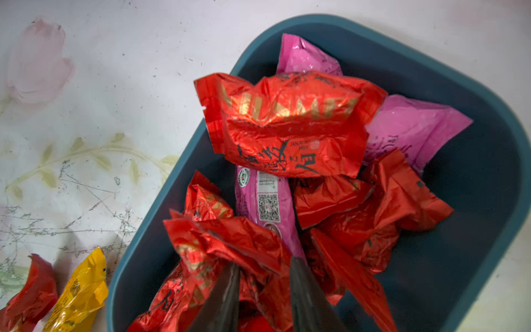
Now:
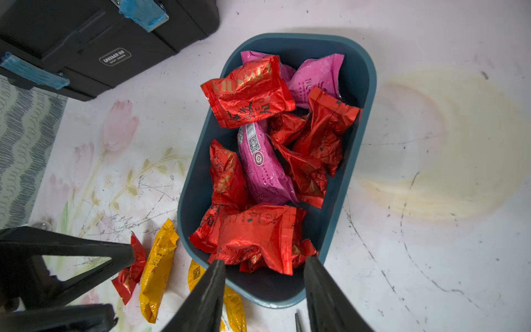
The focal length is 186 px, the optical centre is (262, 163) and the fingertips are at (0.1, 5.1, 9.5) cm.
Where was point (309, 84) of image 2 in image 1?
[391, 144]
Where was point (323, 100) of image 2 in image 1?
[402, 175]
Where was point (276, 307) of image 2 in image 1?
out of view
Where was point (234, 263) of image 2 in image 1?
out of view
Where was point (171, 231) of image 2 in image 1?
[99, 276]
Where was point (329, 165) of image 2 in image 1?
[372, 268]
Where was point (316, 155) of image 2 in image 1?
[360, 252]
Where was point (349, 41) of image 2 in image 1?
[496, 101]
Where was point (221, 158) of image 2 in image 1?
[206, 217]
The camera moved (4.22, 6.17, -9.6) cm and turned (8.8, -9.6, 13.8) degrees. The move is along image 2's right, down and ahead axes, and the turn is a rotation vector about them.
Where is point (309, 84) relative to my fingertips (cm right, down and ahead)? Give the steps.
Match in image 1: (391, 144)
Lens distortion: small
Without the rotation = (391, 144) rotated by (-8.8, 9.6, -13.8) degrees = (434, 134)
Shift in x = 434 − 309 = 125 px
Pixels from centre = 434 − 262 = 172 px
Depth = (focal length × move right − pixels from centre × move ahead) ÷ shift = (186 × 4.22 − 172 × (-9.6)) ÷ 125 = (784.92 − (-1651.2)) ÷ 125 = 2436.12 ÷ 125 = 19.5 cm
Right of the camera ≈ 5.0 cm
Down from the camera ≈ -7.7 cm
From the fingertips = (right, down, depth) − fingertips = (5.0, -7.7, 19.5) − (0.1, 5.1, 9.5) = (4.9, -12.8, 10.0) cm
Between the fingers? no
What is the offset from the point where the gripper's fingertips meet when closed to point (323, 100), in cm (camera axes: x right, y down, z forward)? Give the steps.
Match in image 1: (402, 175)
Lens distortion: small
Without the rotation = (402, 175) rotated by (-8.8, 9.6, -13.8) degrees = (462, 164)
Shift in x = 462 − 323 = 139 px
Pixels from centre = 462 − 262 = 200 px
Depth = (focal length × move right − pixels from centre × move ahead) ÷ shift = (186 × 4.22 − 200 × (-9.6)) ÷ 139 = (784.92 − (-1920)) ÷ 139 = 2704.92 ÷ 139 = 19.5 cm
Right of the camera ≈ 6.4 cm
Down from the camera ≈ -6.1 cm
From the fingertips = (right, down, depth) − fingertips = (6.4, -6.1, 19.5) − (0.1, 5.1, 9.5) = (6.3, -11.2, 10.0) cm
Between the fingers? no
